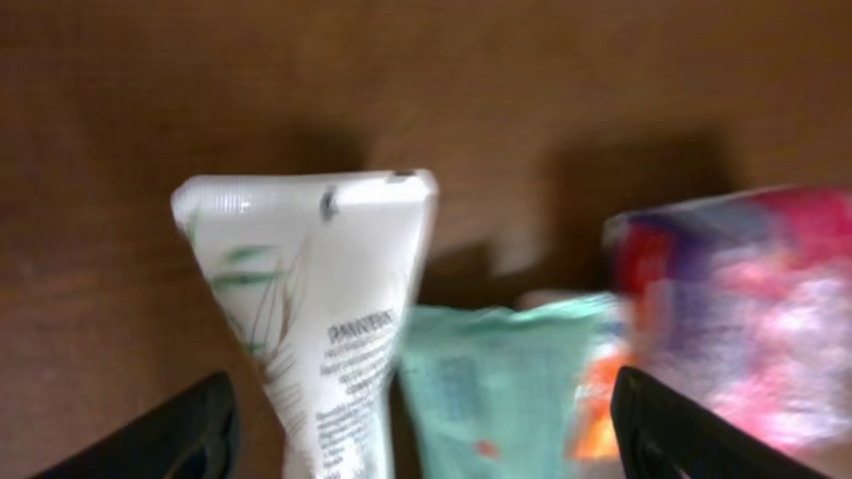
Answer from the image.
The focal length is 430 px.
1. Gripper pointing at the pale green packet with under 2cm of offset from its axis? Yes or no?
No
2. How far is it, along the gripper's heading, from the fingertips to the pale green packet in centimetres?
Roughly 4.0cm
